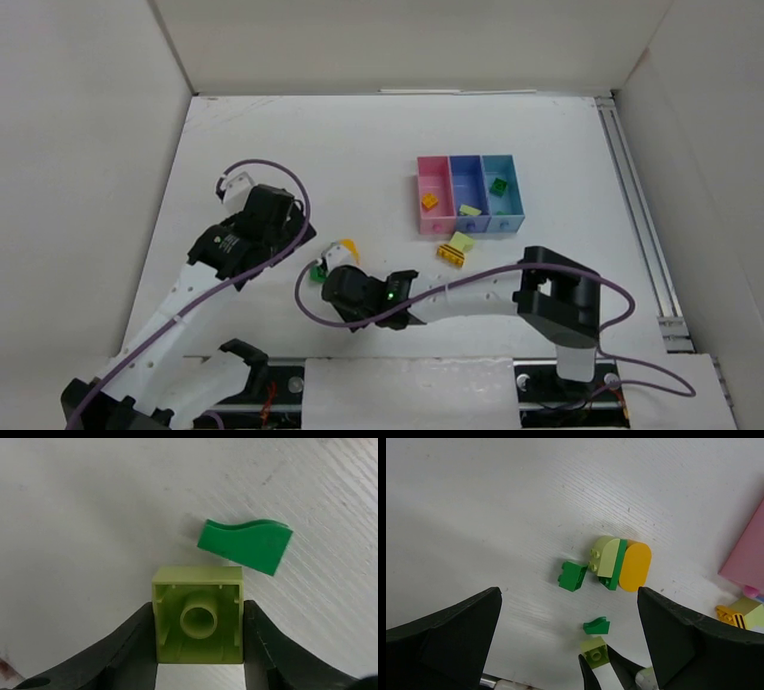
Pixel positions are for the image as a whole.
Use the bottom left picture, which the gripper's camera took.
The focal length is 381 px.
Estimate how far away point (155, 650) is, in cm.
12.9
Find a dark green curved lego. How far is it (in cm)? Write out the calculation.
Location: (245, 543)
Edge pixels: (205, 522), (284, 552)
Size in the image = sqrt((284 - 205)**2 + (552 - 522)**2) = 85 px
Real size ~ 3.3 cm
Distance from the camera = focal length * real size / size in the image = 381 * 3.3 / 85 = 14.8 cm
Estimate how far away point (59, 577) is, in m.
0.17
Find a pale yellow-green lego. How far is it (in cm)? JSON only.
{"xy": [198, 614], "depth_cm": 13.5}
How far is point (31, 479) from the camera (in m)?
0.16
